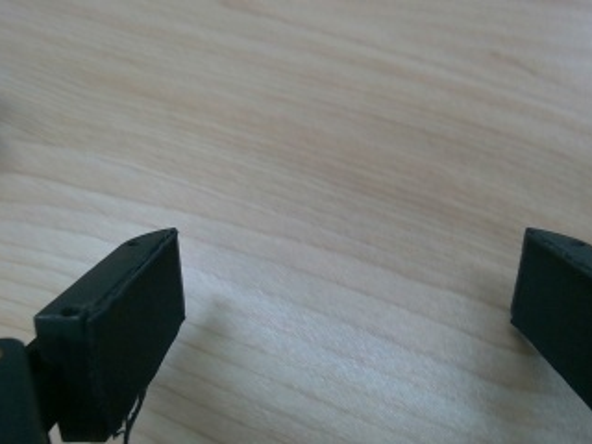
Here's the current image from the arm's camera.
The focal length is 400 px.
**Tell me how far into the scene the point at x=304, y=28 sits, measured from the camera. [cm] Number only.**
16.3

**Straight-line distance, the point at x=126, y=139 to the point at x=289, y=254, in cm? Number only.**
7.3

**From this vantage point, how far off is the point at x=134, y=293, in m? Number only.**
0.071

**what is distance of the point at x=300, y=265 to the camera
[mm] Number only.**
113

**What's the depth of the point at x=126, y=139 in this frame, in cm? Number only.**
14.1

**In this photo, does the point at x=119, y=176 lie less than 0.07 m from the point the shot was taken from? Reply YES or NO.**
NO

